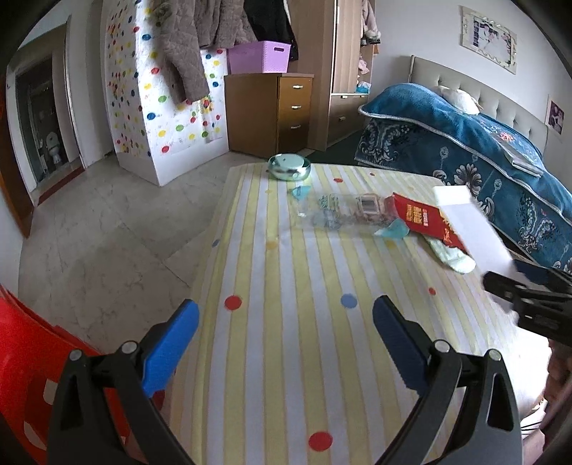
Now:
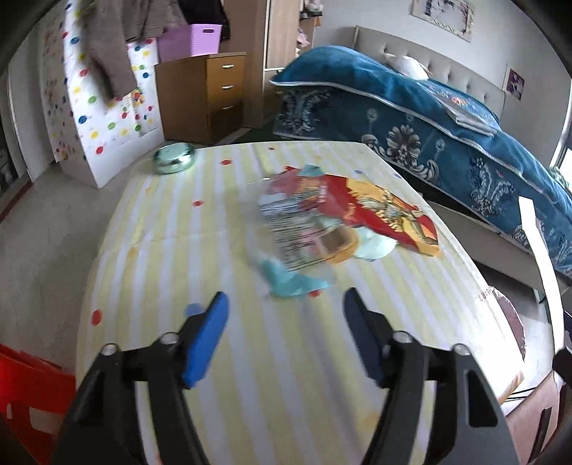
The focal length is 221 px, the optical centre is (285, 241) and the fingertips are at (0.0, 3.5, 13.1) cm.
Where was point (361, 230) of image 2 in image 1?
[455, 250]
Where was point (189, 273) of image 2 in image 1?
[336, 269]
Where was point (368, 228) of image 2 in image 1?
[459, 249]
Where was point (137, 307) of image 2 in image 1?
[288, 296]
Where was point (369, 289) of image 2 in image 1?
[464, 296]
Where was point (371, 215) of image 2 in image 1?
[460, 240]
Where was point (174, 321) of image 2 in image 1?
[331, 311]
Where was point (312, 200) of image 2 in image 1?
[419, 223]
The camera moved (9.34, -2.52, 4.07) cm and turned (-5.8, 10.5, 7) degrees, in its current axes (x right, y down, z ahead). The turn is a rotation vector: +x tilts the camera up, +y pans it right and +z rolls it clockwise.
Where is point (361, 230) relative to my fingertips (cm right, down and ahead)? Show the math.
Same point in image 1: (455, 250)
Lens distortion: too large to triangulate
Depth ≈ 20.8 cm
Right of the camera ≈ 7.5 cm
Down from the camera ≈ -1.2 cm
From the fingertips = (right, down, depth) - fingertips = (7.5, -1.2, 20.8) - (0.0, 3.5, 13.1) = (7.5, -4.7, 7.7) cm
Would closing now pinch that exact spot? no
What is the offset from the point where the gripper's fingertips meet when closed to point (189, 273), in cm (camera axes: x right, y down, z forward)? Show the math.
Same point in image 1: (336, 269)
Lens distortion: too large to triangulate
Depth ≈ 17.2 cm
Right of the camera ≈ -8.1 cm
Down from the camera ≈ 2.7 cm
From the fingertips = (right, down, depth) - fingertips = (-8.1, 2.7, 17.2) - (0.0, 3.5, 13.1) = (-8.1, -0.8, 4.1) cm
Would closing now pinch that exact spot? no
